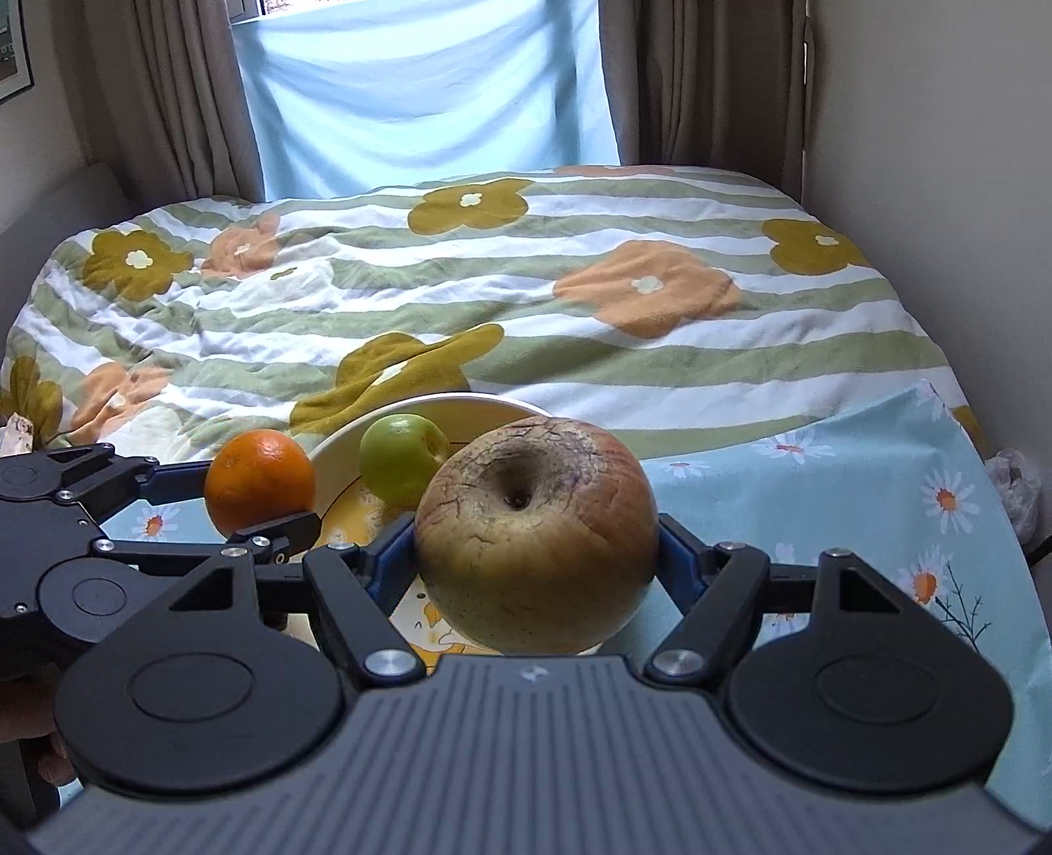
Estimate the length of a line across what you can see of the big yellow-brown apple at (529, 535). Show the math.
True span ≈ 5.9 cm
Edge pixels: (415, 535), (657, 535)
Apparent span = 657 − 415 = 242 px
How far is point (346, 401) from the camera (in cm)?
63.4
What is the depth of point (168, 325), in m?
0.84
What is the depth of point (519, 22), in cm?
107.7
